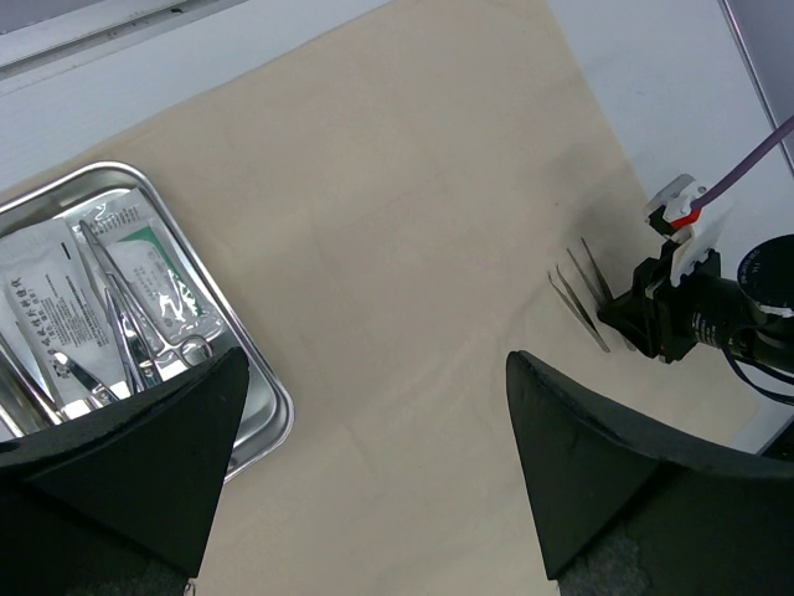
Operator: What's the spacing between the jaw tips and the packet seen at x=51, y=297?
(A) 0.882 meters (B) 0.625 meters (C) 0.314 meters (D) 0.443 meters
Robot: (C)
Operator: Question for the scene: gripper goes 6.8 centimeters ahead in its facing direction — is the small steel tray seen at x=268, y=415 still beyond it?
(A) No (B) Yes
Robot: (B)
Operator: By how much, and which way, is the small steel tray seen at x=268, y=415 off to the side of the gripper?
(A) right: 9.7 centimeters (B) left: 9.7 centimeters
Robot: (B)
